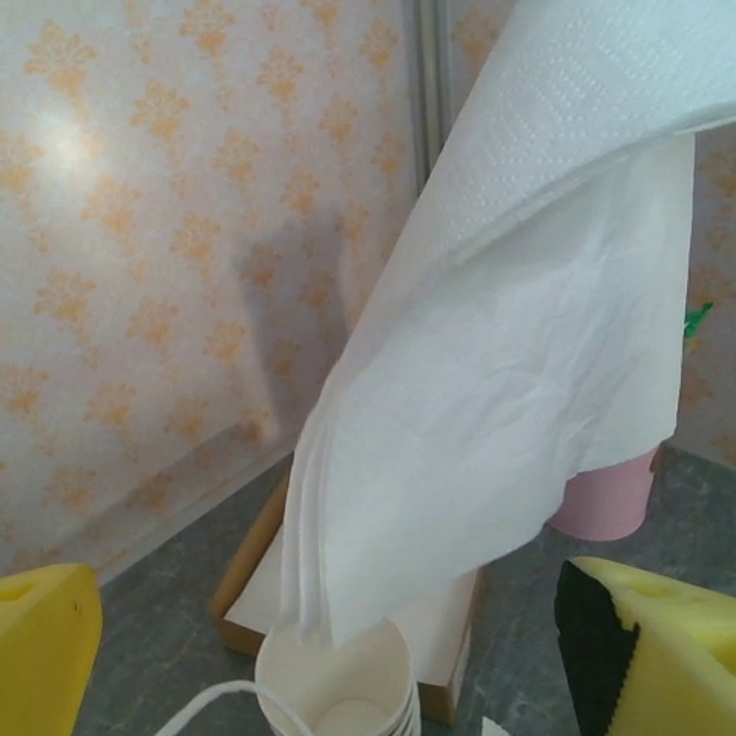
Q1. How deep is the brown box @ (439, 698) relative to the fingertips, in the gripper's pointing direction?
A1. 0.226 meters

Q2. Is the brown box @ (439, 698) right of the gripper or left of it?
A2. Right

